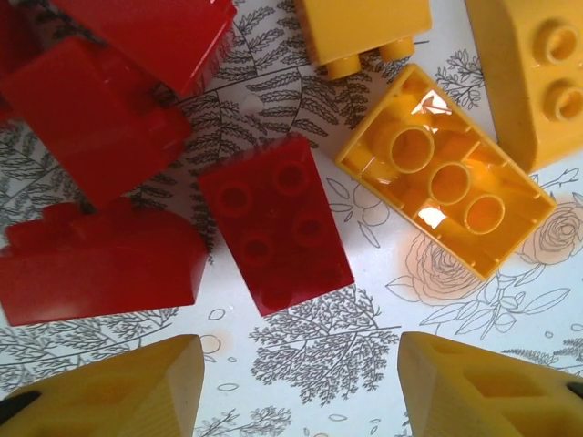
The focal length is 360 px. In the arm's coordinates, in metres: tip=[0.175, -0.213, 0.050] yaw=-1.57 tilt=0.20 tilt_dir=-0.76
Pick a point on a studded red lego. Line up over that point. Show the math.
Studded red lego: at (273, 232)
Spot straight below the gripper: (293, 314)
Gap right in the image ≈ -0.005 m
Gap up in the image ≈ 0.027 m
Image right, in the arm's axes = (cos(yaw), sin(yaw)) = (cos(-1.57), sin(-1.57)) = (0.001, -1.000)
Image up, in the arm's axes = (-sin(yaw), cos(yaw)) = (1.000, 0.001)
Move = gap right × image right + gap up × image up = -0.005 × (0.001, -1.000) + 0.027 × (1.000, 0.001) = (0.027, 0.005) m
Goal = tip + move = (0.175, -0.213) + (0.027, 0.005) = (0.202, -0.208) m
Length of the move = √(0.027² + 0.005²) = 0.027 m
Lined up before the move (within 0.02 m)? 0.027 ≥ 0.02, so no
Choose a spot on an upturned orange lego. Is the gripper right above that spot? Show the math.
Upturned orange lego: at (446, 182)
Spot straight below the gripper: (293, 314)
Gap right in the image ≈ 0.046 m
Gap up in the image ≈ 0.040 m
Image right, in the arm's axes = (cos(yaw), sin(yaw)) = (cos(-1.57), sin(-1.57)) = (0.001, -1.000)
Image up, in the arm's axes = (-sin(yaw), cos(yaw)) = (1.000, 0.001)
Move = gap right × image right + gap up × image up = 0.046 × (0.001, -1.000) + 0.040 × (1.000, 0.001) = (0.040, -0.046) m
Goal = tip + move = (0.175, -0.213) + (0.040, -0.046) = (0.215, -0.259) m
Length of the move = √(0.040² + (-0.046)²) = 0.061 m
Lined up (within 0.02 m)? 0.061 ≥ 0.02, so no
